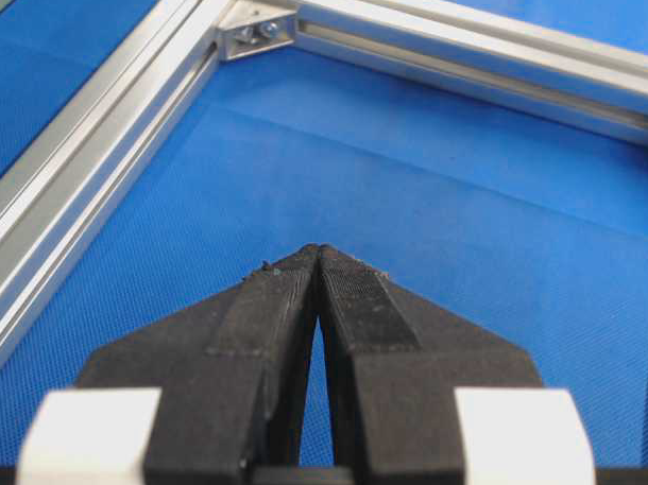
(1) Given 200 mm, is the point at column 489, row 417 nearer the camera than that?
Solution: Yes
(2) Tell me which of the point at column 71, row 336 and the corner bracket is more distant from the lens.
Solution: The corner bracket
